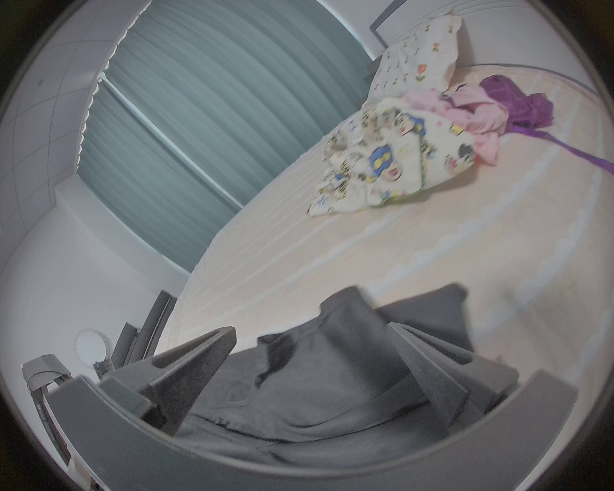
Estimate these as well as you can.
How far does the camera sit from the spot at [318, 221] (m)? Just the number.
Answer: 0.312
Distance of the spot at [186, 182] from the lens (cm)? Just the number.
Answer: 139.1
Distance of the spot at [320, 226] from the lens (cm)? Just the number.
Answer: 29.8
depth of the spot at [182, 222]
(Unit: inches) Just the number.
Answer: 65.7
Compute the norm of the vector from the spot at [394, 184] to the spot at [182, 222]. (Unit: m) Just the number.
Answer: 2.174
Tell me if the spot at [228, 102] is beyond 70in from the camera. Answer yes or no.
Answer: no
